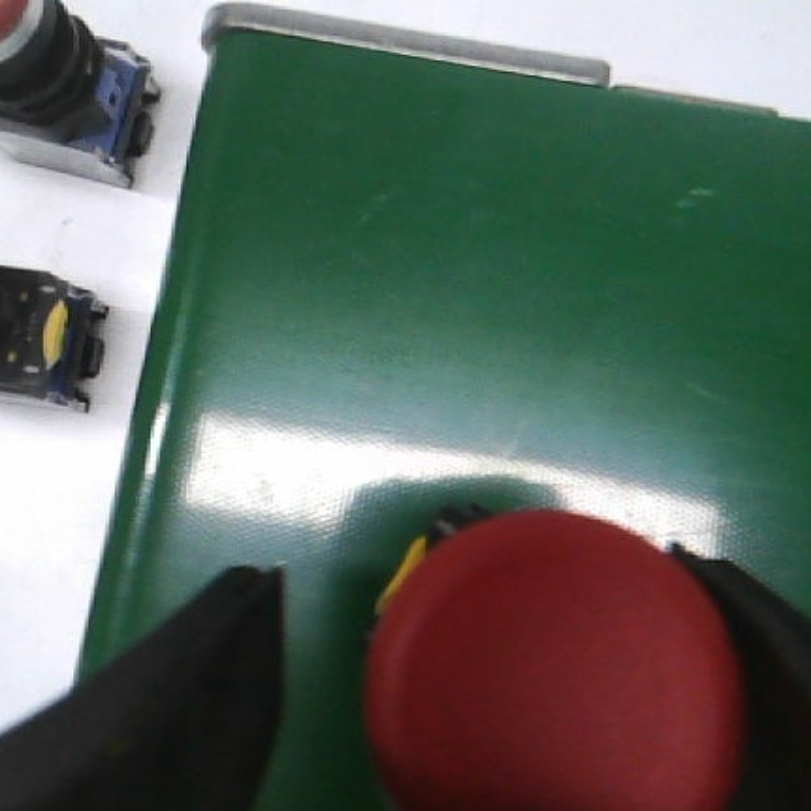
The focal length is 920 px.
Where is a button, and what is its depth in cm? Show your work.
Pixel: (554, 704)
Opposite edges: (365, 707), (742, 707)
Span in pixels = 742 - 365 = 377 px
Actual span ~ 4.0 cm
Depth = focal length * actual span / span in pixels = 920 * 4.0 / 377 = 9.8 cm
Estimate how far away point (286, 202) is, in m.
0.174
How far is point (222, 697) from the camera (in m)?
0.098
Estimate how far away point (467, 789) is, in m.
0.093
